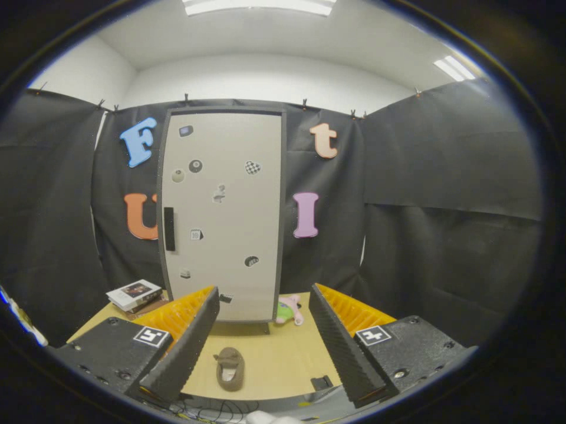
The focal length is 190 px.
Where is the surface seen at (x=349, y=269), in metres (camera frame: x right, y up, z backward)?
(0.499, -0.473, -1.307)

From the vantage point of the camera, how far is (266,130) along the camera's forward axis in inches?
21.52

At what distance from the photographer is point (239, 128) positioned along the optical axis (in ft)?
1.726

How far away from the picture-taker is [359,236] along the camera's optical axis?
1303mm

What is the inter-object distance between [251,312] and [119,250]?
3.252 feet

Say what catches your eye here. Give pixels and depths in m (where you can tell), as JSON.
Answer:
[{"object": "dark handle", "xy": [168, 229], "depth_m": 0.489}, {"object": "single brown shoe", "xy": [230, 368]}, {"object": "worktop", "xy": [283, 359], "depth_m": 0.467}, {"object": "cabinet", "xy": [224, 218], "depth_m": 0.534}, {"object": "small pink-and-green toy", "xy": [288, 311], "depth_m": 0.753}]

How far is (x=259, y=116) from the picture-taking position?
21.17 inches

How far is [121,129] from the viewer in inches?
33.99

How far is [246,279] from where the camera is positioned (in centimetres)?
56.1

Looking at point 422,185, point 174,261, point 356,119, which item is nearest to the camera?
point 174,261

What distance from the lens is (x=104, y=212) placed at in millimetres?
852

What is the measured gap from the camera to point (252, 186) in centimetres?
54.8

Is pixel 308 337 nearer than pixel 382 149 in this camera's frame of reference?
Yes

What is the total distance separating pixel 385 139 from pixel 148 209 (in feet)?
5.225

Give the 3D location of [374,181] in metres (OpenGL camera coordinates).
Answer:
(0.639, 0.242, -1.219)

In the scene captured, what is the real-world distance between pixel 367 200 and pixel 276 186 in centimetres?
95.4

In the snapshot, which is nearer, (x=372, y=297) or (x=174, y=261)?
(x=174, y=261)

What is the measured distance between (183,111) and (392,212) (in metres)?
1.245
